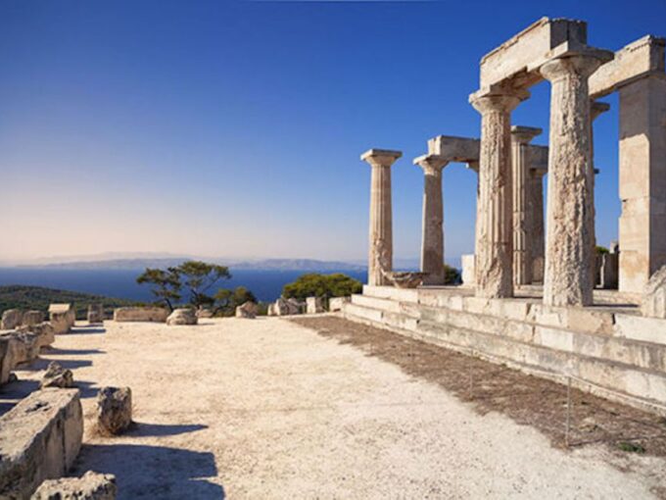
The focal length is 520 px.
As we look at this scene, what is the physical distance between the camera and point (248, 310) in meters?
21.0

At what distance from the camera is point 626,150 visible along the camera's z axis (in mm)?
12388

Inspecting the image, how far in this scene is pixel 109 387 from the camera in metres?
7.16

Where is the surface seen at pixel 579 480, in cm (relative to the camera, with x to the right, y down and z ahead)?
(249, 233, 523)

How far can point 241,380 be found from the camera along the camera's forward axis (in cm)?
1003

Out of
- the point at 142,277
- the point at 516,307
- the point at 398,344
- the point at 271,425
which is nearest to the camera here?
the point at 271,425

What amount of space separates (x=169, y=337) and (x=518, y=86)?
1198 centimetres

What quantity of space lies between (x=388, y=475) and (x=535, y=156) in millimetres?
15537

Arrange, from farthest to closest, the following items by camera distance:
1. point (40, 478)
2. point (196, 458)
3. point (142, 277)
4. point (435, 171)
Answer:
1. point (142, 277)
2. point (435, 171)
3. point (196, 458)
4. point (40, 478)

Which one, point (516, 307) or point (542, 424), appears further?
point (516, 307)

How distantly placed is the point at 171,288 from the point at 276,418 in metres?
31.3

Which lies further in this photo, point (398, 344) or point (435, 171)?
point (435, 171)

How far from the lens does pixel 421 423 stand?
23.6 ft

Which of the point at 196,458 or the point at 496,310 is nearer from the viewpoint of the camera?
the point at 196,458

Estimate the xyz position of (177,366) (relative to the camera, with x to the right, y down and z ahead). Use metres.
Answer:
(-3.40, 2.55, 11.55)

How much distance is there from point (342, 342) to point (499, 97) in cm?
737

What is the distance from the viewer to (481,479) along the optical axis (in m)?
5.40

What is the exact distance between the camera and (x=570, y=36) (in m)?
10.4

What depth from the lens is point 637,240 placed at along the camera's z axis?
12120 mm

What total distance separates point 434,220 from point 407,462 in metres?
14.8

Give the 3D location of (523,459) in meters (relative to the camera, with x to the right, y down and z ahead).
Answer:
(2.14, 2.35, 5.83)

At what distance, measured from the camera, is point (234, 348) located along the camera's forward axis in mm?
13854

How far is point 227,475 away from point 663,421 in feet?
18.1
